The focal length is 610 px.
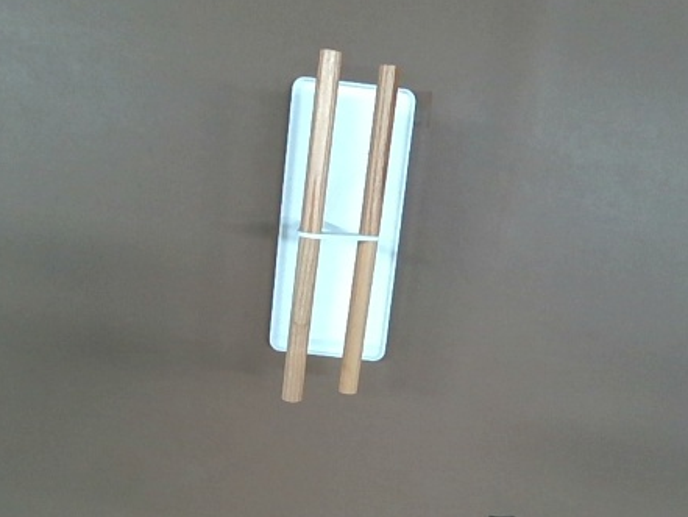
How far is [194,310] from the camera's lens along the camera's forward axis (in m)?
0.55

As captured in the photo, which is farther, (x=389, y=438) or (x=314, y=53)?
(x=389, y=438)

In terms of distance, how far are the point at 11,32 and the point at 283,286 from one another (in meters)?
0.31

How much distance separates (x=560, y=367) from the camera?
1.821ft

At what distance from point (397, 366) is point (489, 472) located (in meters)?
0.14

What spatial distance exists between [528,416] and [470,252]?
0.17 meters

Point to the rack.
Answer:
[342, 233]

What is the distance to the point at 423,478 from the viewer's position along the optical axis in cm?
56.8

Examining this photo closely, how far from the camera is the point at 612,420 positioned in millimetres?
561

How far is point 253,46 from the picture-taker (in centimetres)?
52.4

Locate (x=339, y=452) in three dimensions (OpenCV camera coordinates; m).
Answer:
(-0.005, 0.185, 0.565)

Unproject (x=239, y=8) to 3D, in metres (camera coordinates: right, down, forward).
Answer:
(-0.087, -0.208, 0.521)

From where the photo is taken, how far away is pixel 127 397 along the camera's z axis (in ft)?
1.83

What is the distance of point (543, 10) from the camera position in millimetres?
520

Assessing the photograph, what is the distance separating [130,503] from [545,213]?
1.564 feet

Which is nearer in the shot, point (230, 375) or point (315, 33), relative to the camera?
point (315, 33)

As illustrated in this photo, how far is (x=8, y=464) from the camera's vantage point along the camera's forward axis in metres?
0.56
